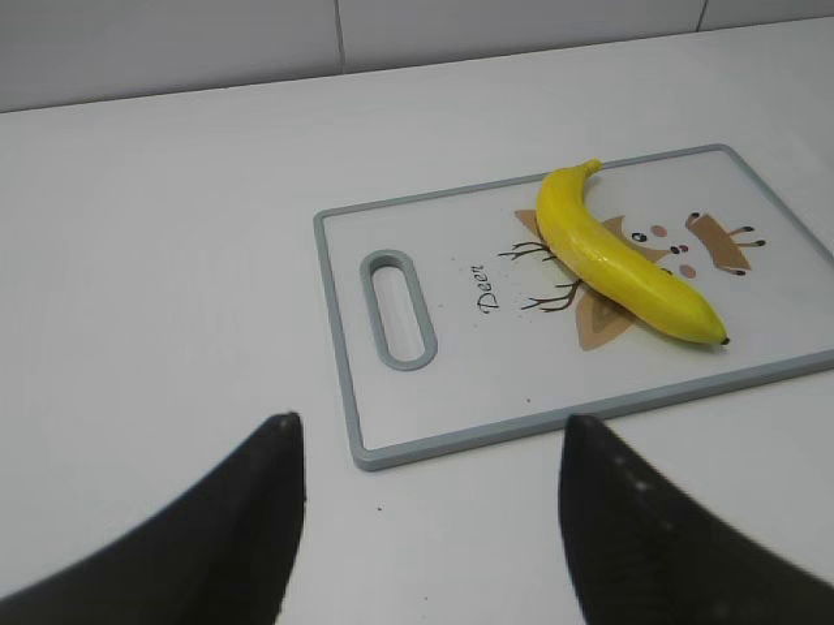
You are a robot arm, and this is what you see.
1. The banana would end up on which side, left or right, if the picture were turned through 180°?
Left.
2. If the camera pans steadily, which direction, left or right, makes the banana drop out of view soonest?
Left.
